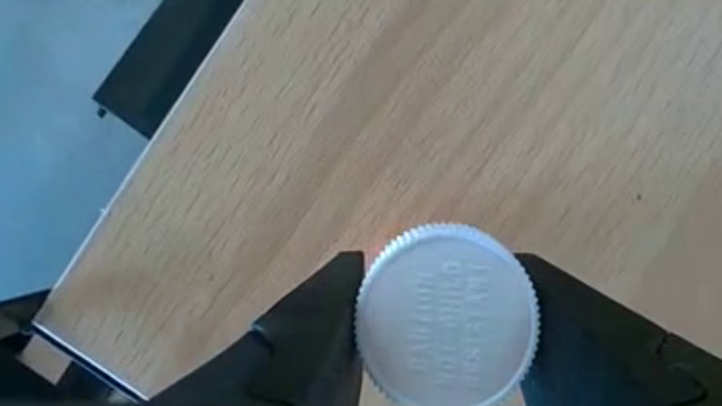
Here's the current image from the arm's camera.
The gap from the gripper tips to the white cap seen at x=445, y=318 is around 3 cm.
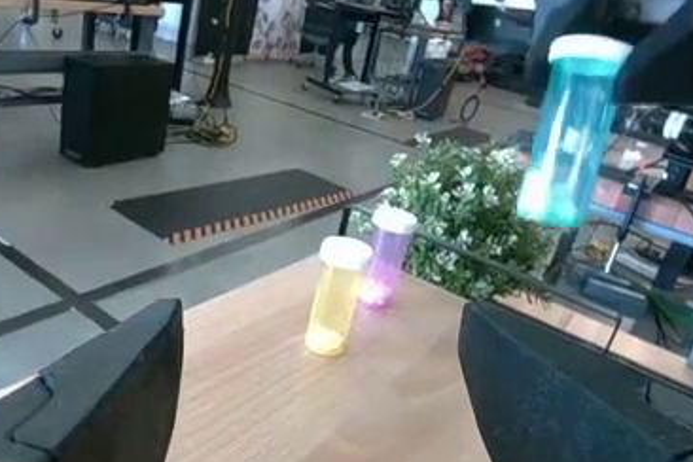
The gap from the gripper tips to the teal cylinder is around 13 cm.
